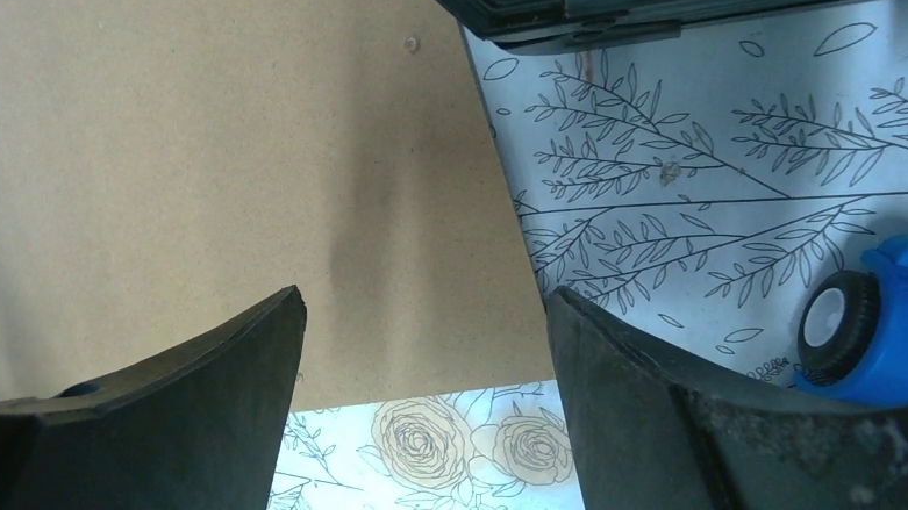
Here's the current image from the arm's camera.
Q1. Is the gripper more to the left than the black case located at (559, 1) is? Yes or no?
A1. yes

